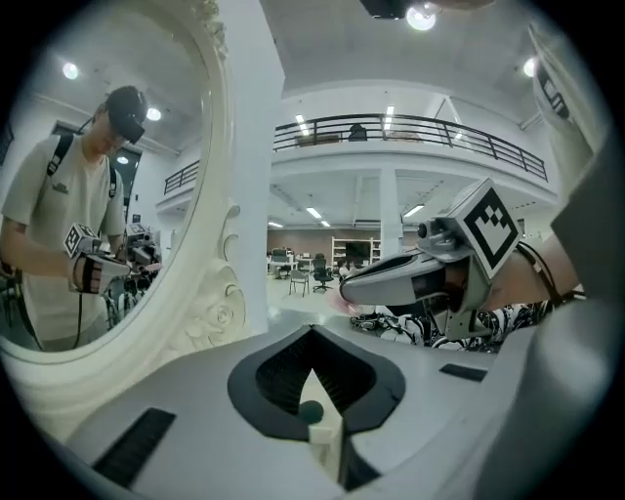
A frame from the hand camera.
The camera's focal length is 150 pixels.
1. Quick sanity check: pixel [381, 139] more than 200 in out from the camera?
Nope.
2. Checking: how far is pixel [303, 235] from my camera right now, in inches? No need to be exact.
214 in, roughly.
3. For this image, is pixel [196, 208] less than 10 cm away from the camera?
Nope.
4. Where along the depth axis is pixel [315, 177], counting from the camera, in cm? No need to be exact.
Maybe 260 cm.
